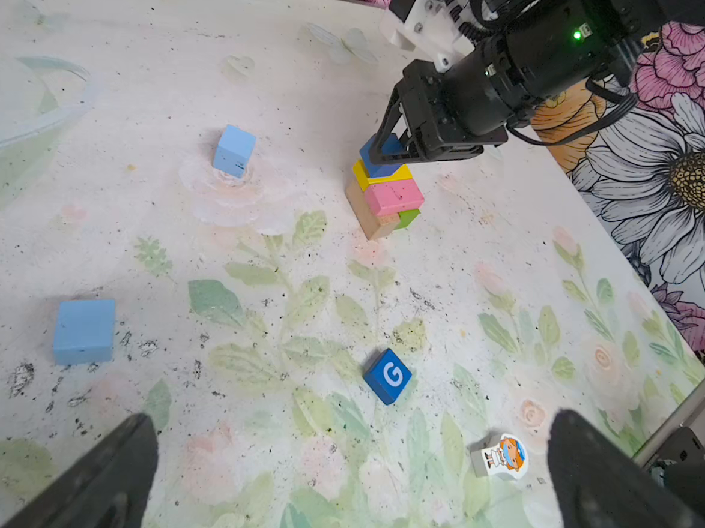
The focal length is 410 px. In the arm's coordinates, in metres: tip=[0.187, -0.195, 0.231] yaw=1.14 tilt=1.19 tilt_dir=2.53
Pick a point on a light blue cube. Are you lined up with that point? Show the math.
Light blue cube: pixel (83, 336)
Going straight down, the gripper lands at: (201, 519)
Offset right in the image ≈ -0.093 m
Offset up in the image ≈ 0.082 m
Image right, in the arm's axes = (cos(yaw), sin(yaw)) = (cos(1.14), sin(1.14)) = (0.418, 0.909)
Image up, in the arm's axes = (-sin(yaw), cos(yaw)) = (-0.909, 0.418)
Move = offset right * image right + offset up * image up = -0.093 * (0.418, 0.909) + 0.082 * (-0.909, 0.418) = (-0.113, -0.050) m
Goal = tip + move = (0.187, -0.195) + (-0.113, -0.050) = (0.074, -0.245) m
Length of the move = sqrt((-0.113)^2 + (-0.050)^2) = 0.124 m
Lined up (within 0.02 m)? 0.124 >= 0.02, so no
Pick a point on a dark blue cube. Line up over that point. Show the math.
Dark blue cube: pixel (388, 377)
Going straight down, the gripper lands at: (201, 519)
Offset right in the image ≈ 0.126 m
Offset up in the image ≈ 0.091 m
Image right, in the arm's axes = (cos(yaw), sin(yaw)) = (cos(1.14), sin(1.14)) = (0.418, 0.909)
Image up, in the arm's axes = (-sin(yaw), cos(yaw)) = (-0.909, 0.418)
Move = offset right * image right + offset up * image up = 0.126 * (0.418, 0.909) + 0.091 * (-0.909, 0.418) = (-0.030, 0.153) m
Goal = tip + move = (0.187, -0.195) + (-0.030, 0.153) = (0.157, -0.042) m
Length of the move = sqrt((-0.030)^2 + 0.153^2) = 0.156 m
Already lined up (within 0.02 m)? 0.156 >= 0.02, so no
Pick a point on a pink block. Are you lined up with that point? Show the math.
Pink block: pixel (396, 197)
Going straight down, the gripper lands at: (201, 519)
Offset right in the image ≈ 0.128 m
Offset up in the image ≈ 0.250 m
Image right, in the arm's axes = (cos(yaw), sin(yaw)) = (cos(1.14), sin(1.14)) = (0.418, 0.909)
Image up, in the arm's axes = (-sin(yaw), cos(yaw)) = (-0.909, 0.418)
Move = offset right * image right + offset up * image up = 0.128 * (0.418, 0.909) + 0.250 * (-0.909, 0.418) = (-0.174, 0.221) m
Goal = tip + move = (0.187, -0.195) + (-0.174, 0.221) = (0.013, 0.026) m
Length of the move = sqrt((-0.174)^2 + 0.221^2) = 0.281 m
Lined up (within 0.02 m)? 0.281 >= 0.02, so no
